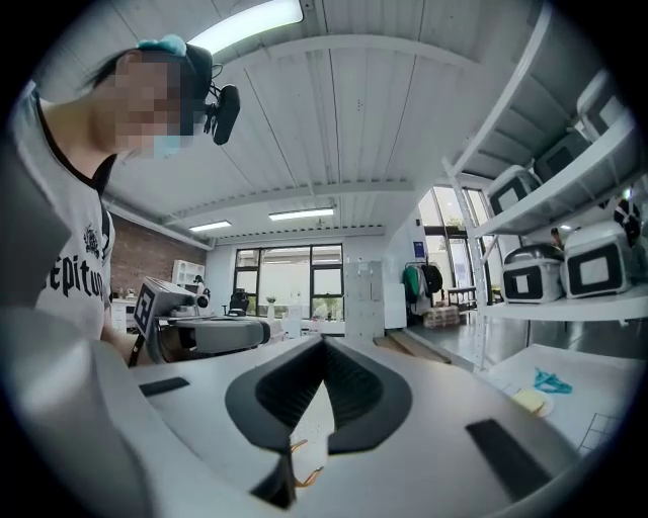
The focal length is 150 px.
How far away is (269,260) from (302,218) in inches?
68.14

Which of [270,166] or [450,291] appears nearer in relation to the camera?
[270,166]

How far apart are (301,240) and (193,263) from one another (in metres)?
3.285

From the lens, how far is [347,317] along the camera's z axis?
10.529 feet

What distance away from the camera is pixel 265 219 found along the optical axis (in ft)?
11.045

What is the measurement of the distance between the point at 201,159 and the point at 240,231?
2.581 meters

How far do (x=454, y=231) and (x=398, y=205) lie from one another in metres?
2.458

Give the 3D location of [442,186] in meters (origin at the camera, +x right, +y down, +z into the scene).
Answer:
(3.837, -2.292, 3.919)

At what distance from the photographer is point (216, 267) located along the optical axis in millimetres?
4253

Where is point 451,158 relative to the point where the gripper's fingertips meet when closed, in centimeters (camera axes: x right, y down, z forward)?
(145.8, -118.7, 114.6)

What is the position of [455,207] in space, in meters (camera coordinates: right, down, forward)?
(4.059, -1.544, 3.738)

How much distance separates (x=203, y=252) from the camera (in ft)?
13.606

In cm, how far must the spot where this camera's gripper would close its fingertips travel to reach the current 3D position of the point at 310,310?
401.3

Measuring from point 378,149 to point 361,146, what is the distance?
0.214 meters

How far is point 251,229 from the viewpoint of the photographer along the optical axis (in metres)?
3.838

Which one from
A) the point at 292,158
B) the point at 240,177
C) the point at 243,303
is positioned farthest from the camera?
the point at 243,303

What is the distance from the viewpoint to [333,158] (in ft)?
5.854

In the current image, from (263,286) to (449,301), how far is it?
184.73 inches

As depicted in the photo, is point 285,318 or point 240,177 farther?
point 285,318

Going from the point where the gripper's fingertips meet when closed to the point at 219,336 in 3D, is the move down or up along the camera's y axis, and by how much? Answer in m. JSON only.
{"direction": "down", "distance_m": 0.026}

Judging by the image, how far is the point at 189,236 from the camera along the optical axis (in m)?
3.335

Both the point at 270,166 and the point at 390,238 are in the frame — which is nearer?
the point at 270,166

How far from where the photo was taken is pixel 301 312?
355.9 cm

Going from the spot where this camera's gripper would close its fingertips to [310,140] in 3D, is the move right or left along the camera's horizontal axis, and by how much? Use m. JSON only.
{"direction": "left", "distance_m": 0.143}

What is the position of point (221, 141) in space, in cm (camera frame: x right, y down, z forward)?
(-19.0, -21.8, 21.2)

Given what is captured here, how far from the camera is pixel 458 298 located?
2.673 m

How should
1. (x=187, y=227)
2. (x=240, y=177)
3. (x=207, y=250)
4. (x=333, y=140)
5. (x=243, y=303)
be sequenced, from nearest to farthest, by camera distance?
(x=333, y=140) < (x=240, y=177) < (x=243, y=303) < (x=187, y=227) < (x=207, y=250)
